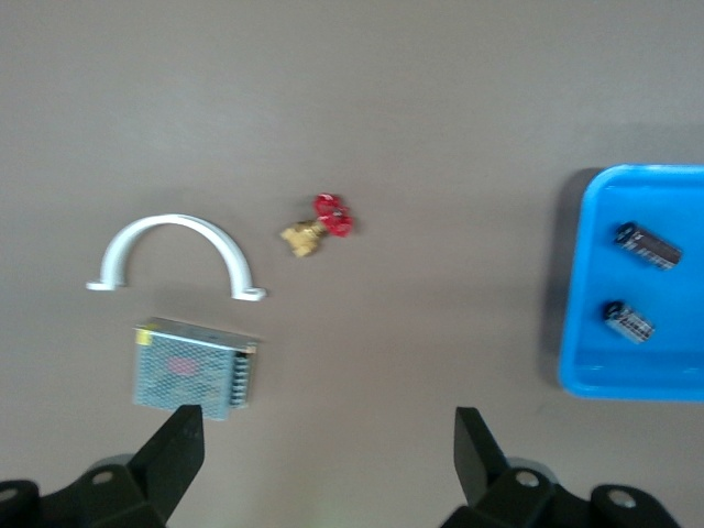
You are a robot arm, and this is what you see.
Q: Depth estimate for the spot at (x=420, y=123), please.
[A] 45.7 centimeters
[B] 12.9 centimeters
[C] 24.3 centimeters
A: [A]
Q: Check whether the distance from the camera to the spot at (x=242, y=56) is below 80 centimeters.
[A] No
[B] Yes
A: [B]
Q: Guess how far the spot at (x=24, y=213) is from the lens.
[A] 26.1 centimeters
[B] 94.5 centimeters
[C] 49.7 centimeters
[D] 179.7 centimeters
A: [C]
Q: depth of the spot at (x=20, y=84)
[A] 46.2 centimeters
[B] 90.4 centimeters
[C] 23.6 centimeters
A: [A]
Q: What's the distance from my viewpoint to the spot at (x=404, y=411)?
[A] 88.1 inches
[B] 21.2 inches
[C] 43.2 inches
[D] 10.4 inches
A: [B]
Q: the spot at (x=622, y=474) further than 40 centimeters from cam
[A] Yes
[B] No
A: [A]
